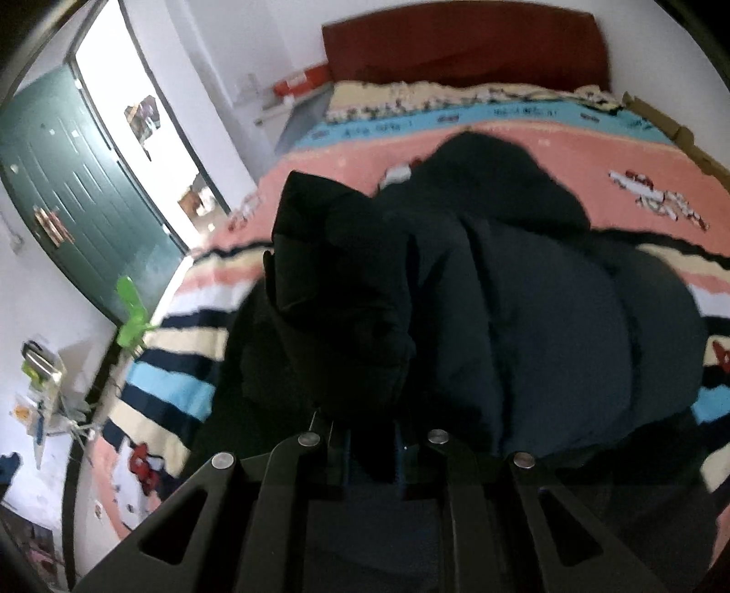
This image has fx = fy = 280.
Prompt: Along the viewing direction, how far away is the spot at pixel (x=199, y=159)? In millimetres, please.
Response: ~1032 millimetres

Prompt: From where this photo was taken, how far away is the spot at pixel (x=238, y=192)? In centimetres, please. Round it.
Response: ~119 centimetres

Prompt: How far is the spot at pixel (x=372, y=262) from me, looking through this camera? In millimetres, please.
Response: ~100 millimetres

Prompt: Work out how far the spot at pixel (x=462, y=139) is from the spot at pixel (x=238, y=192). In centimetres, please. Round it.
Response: ~124 centimetres

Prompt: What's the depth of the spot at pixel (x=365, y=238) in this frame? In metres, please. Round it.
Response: ~0.10 metres

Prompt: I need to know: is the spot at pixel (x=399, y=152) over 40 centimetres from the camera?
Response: yes

